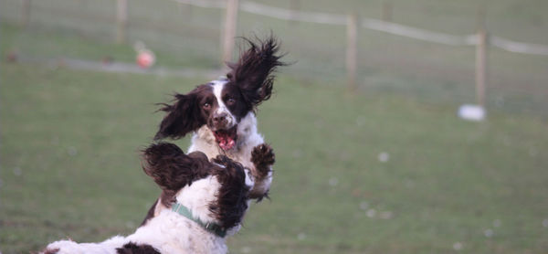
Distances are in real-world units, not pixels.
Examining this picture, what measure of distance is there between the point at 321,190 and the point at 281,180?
26.3 inches

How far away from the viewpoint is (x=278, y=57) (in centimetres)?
607

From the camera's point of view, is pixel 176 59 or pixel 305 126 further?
pixel 176 59

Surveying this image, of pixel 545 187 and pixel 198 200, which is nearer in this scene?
pixel 198 200

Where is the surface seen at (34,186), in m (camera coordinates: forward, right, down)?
(10.39, -3.22, 0.80)

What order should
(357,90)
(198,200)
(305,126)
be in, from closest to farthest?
(198,200) → (305,126) → (357,90)

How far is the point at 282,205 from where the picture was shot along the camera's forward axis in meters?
10.7

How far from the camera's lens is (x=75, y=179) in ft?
36.0

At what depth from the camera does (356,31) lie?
1881 cm

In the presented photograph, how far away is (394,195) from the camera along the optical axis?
11672 millimetres

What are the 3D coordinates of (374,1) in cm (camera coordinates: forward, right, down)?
(3881, 501, -629)

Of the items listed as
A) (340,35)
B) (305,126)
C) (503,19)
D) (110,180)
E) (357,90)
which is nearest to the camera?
(110,180)

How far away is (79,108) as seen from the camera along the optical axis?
1474 centimetres

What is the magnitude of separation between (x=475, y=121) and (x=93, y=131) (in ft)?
28.1

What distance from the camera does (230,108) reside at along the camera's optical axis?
5.53 meters

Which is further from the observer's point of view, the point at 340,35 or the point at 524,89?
the point at 340,35

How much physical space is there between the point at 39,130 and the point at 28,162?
1.82 m

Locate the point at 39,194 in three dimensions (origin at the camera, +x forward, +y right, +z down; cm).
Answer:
(1006, -304, 87)

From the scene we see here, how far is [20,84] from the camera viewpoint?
619 inches

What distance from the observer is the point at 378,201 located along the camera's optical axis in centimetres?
1128

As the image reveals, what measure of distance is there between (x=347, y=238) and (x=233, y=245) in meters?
1.58

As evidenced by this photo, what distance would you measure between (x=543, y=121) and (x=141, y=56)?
966 cm

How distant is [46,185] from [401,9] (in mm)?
28478
